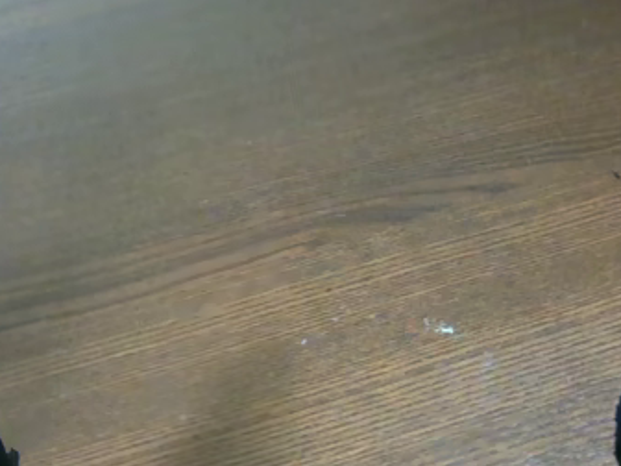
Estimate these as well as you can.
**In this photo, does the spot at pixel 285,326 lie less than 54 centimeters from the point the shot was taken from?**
yes

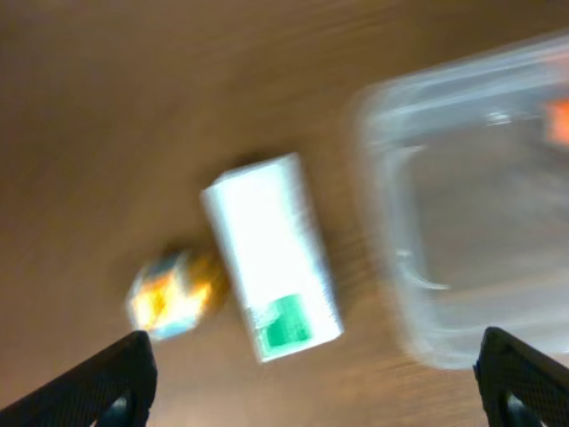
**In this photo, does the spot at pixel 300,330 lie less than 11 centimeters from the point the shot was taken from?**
no

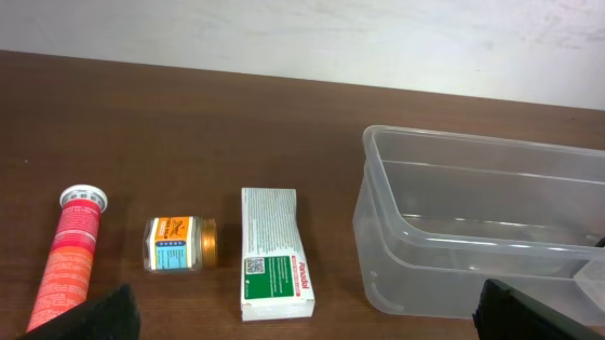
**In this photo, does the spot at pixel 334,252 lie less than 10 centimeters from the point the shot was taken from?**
no

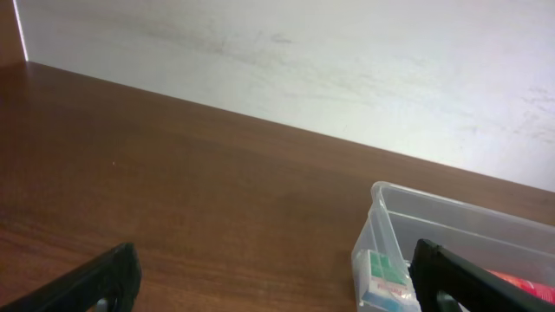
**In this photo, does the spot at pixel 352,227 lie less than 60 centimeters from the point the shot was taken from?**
yes

